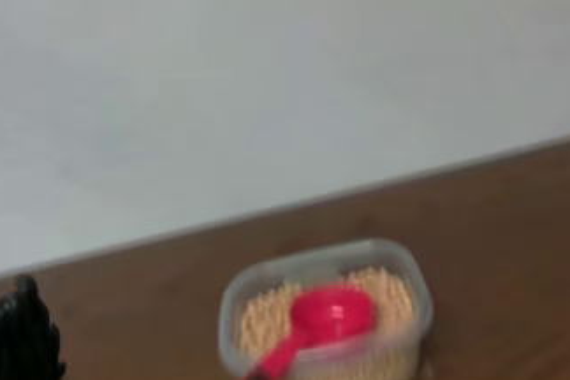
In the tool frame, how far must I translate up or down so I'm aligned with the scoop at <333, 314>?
9.5 inches down
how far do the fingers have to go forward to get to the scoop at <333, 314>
10.5 inches
